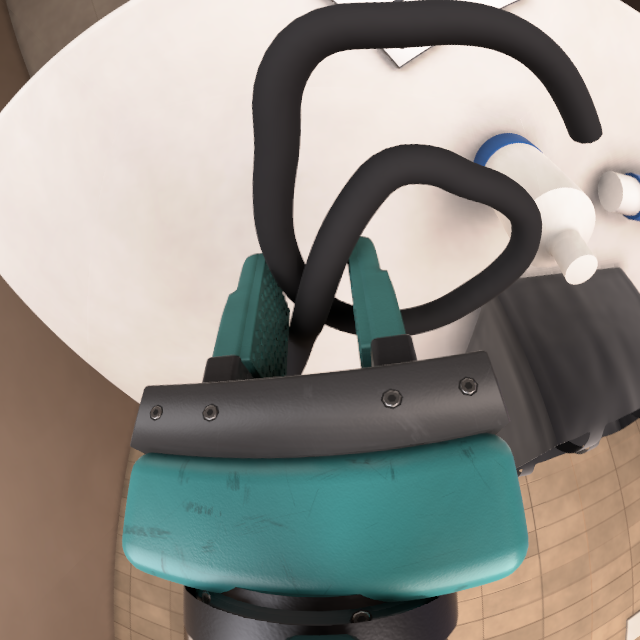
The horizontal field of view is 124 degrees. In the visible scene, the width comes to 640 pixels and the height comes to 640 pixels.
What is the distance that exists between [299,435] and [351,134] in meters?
0.235

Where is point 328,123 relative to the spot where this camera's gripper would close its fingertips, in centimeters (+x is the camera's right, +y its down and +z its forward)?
(0.9, -14.0, 7.3)

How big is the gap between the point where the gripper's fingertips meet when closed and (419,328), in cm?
5.6

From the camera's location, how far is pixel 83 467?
2.643 feet

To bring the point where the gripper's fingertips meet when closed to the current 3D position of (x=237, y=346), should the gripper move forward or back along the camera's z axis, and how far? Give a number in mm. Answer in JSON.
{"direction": "back", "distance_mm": 43}

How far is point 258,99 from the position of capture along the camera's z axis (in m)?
0.061

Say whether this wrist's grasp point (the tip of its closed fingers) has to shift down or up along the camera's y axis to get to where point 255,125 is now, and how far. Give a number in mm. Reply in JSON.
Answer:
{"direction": "up", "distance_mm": 35}

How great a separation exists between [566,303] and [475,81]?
0.288 meters

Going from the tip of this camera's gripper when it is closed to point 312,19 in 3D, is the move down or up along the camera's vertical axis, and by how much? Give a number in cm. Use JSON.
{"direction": "up", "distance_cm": 5.2}

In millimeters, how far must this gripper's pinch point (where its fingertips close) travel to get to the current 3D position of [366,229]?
178

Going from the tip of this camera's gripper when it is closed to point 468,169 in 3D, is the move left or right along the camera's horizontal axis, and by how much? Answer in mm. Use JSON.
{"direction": "right", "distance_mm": 50}

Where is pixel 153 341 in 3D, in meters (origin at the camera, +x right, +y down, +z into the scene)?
(-0.267, 0.035, 0.424)

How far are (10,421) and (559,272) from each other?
4.662 ft

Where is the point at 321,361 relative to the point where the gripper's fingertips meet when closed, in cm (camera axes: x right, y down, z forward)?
(0.5, 8.5, 34.2)

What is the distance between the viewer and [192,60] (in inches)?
5.92

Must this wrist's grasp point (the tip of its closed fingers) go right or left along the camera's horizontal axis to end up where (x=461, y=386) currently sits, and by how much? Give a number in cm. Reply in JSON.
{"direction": "right", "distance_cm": 3.4}

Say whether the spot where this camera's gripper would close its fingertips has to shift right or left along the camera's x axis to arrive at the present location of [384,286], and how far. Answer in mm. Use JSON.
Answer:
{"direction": "right", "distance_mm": 23}

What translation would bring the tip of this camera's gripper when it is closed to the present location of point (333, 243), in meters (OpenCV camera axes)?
(0.007, -0.006, -0.036)

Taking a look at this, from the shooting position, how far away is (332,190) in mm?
252

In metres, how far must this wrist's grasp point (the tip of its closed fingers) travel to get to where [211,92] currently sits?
0.186
